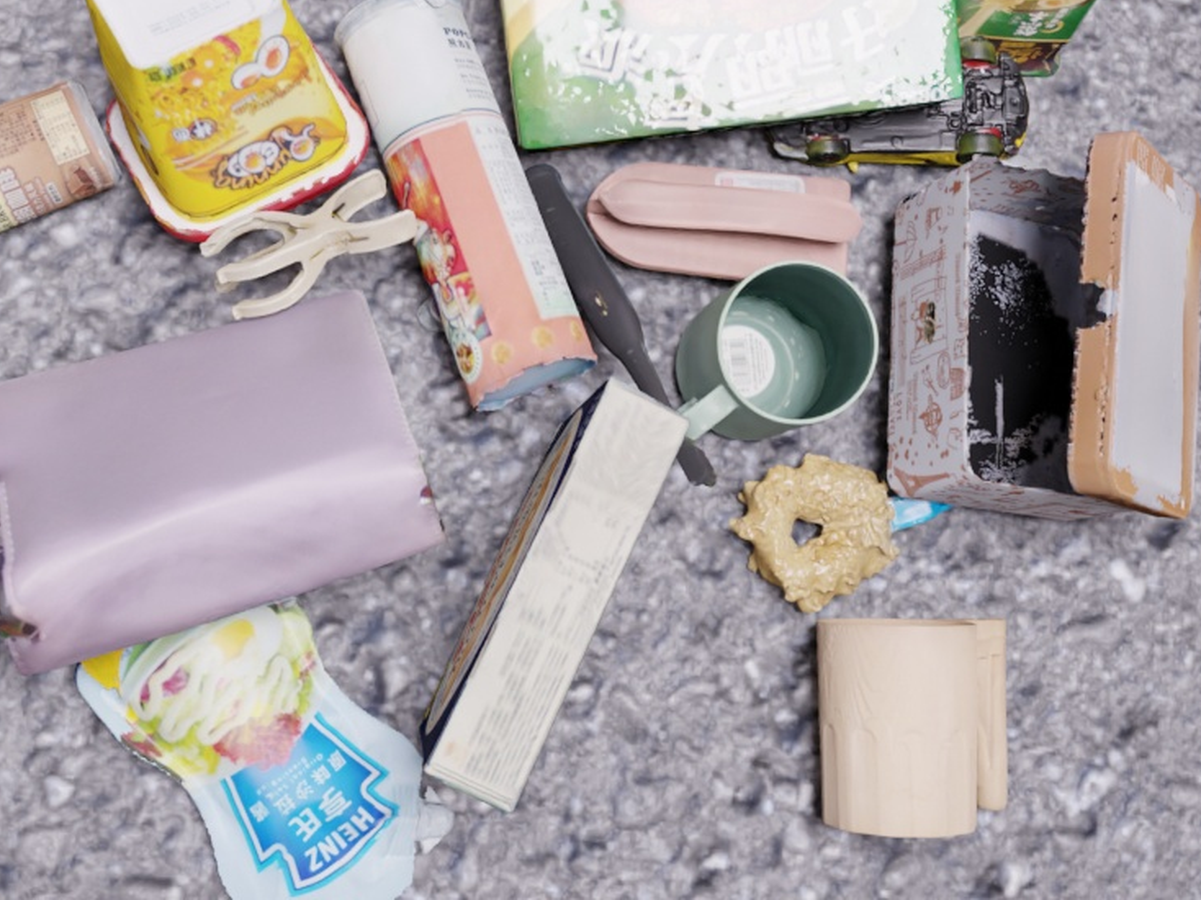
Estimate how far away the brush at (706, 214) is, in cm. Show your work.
Edge pixels: (585, 211), (858, 233)
Actual span across the line of sight ~ 14.9 cm
Apparent span = sqrt((858 - 585)**2 + (233 - 211)**2) = 274 px
Focal length ~ 1500 px
Depth = focal length * actual span / apparent span = 1500 * 14.9 / 274 = 81.6 cm
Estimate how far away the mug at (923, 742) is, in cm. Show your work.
Edge pixels: (911, 619), (911, 837)
Actual span across the line of sight ~ 11.5 cm
Apparent span = 837 - 619 = 218 px
Depth = focal length * actual span / apparent span = 1500 * 11.5 / 218 = 79.1 cm
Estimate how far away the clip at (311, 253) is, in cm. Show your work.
Edge pixels: (233, 316), (418, 218)
Actual span across the line of sight ~ 10.2 cm
Apparent span = sqrt((418 - 233)**2 + (316 - 218)**2) = 209 px
Depth = focal length * actual span / apparent span = 1500 * 10.2 / 209 = 73.2 cm
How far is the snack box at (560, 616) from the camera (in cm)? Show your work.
Edge pixels: (637, 393), (455, 790)
Actual span across the line of sight ~ 20.6 cm
Apparent span = sqrt((637 - 455)**2 + (790 - 393)**2) = 437 px
Depth = focal length * actual span / apparent span = 1500 * 20.6 / 437 = 70.7 cm
